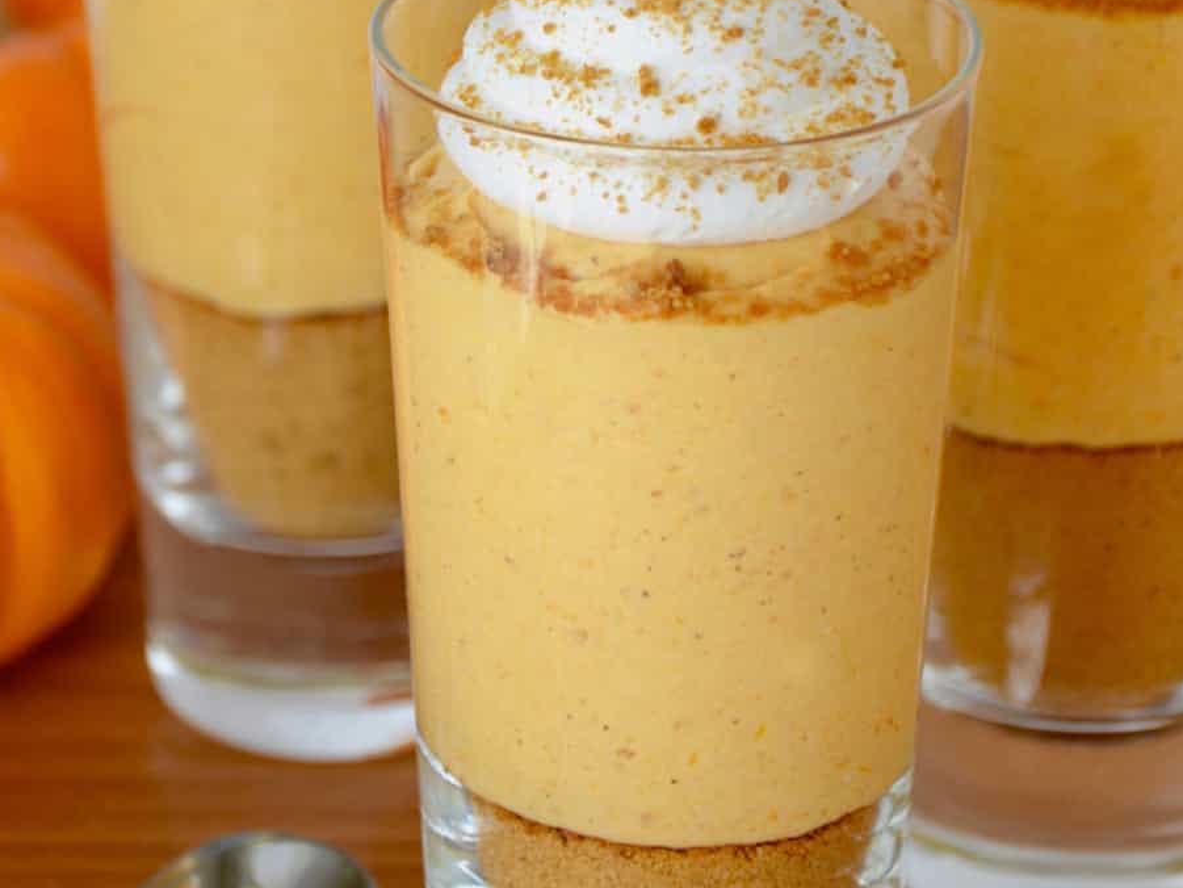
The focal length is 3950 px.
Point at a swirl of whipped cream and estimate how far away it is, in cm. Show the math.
Position in the image: (678, 71)
Opposite edges: (445, 80), (896, 62)
Apparent size = √((896 − 445)² + (80 − 62)²) = 451 px
True size ≈ 4.2 cm
Depth = focal length × true size ÷ apparent size = 3950 × 4.2 ÷ 451 = 36.8 cm
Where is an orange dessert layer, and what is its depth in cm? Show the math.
Position in the image: (670, 511)
Opposite edges: (651, 250), (689, 849)
Apparent size = √((689 − 651)² + (849 − 250)²) = 600 px
True size ≈ 5.6 cm
Depth = focal length × true size ÷ apparent size = 3950 × 5.6 ÷ 600 = 36.9 cm
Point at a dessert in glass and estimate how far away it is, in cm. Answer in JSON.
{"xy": [670, 585], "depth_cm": 36.9}
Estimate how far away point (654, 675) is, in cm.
37.3
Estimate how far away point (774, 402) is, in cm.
36.3
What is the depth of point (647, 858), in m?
0.383
